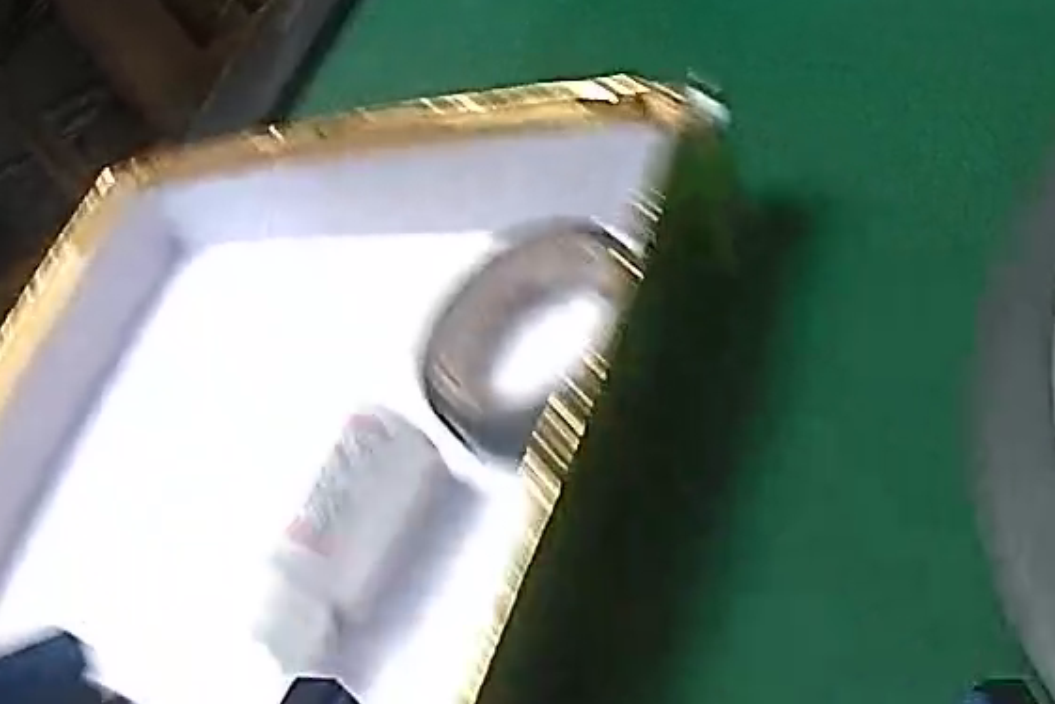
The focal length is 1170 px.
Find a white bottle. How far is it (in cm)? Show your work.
Location: (375, 490)
Edges: (278, 657), (413, 426)
Apparent span = sqrt((413 - 278)**2 + (657 - 426)**2) = 268 px
Physical span ~ 5.9 cm
Depth = focal length * physical span / apparent span = 1170 * 5.9 / 268 = 25.8 cm
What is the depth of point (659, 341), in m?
0.25
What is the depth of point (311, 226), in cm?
35.0
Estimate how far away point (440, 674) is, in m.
0.24
